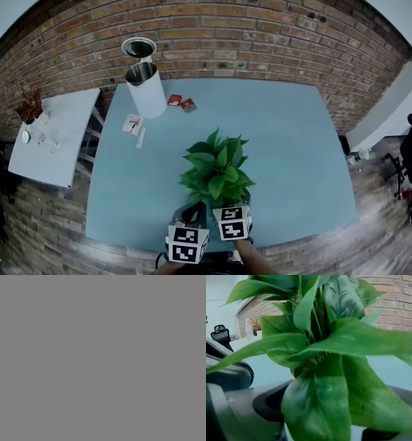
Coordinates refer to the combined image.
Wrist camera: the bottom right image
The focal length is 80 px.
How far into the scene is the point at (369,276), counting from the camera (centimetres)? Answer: 25.6 centimetres
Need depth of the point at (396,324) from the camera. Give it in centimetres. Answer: 29.7 centimetres
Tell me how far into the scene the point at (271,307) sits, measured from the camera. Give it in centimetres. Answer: 92.8 centimetres
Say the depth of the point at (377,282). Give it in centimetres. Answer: 24.9 centimetres
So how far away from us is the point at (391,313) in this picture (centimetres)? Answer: 28.8 centimetres
